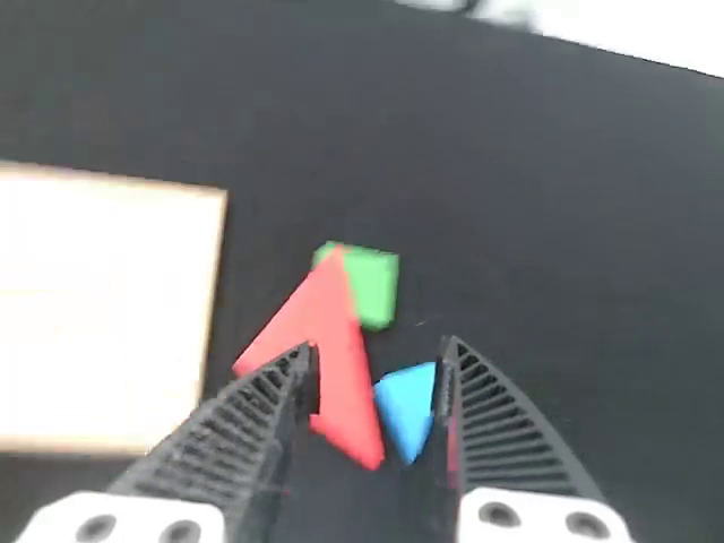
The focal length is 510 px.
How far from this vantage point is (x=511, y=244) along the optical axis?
26.3cm

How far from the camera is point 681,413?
0.751 feet

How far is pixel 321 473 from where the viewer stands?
0.622ft

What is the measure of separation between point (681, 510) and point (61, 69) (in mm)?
356

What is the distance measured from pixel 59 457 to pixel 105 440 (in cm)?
1.6

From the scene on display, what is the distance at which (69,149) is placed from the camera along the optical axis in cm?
24.5

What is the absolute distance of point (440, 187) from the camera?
10.84 inches

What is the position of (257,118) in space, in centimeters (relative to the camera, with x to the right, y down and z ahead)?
(-5.3, -7.9, 27.8)

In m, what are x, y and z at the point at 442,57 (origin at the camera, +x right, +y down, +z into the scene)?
(0.057, -0.135, 0.336)

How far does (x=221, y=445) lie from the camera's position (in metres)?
0.092

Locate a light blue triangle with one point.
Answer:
(405, 407)

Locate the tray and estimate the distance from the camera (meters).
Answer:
(102, 306), 0.205 meters

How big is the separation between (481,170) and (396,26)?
0.128 m

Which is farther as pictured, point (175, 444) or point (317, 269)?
point (317, 269)

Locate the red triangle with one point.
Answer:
[322, 339]

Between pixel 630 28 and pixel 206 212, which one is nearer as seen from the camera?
pixel 206 212

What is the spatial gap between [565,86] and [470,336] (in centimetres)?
20.7

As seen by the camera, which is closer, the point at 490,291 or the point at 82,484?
the point at 82,484

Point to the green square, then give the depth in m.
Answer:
[368, 283], 0.218 m

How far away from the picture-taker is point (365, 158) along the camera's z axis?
0.277m

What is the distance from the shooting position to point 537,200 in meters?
0.282
